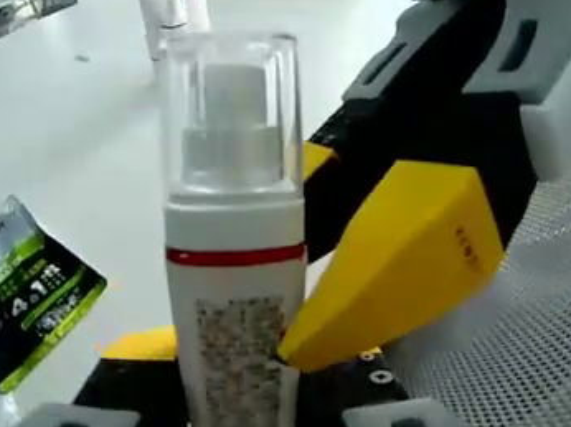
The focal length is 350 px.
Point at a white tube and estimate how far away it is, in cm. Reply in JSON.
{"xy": [230, 84], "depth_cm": 6.2}
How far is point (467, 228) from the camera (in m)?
0.050
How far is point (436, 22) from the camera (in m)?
0.098
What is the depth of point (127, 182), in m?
0.300
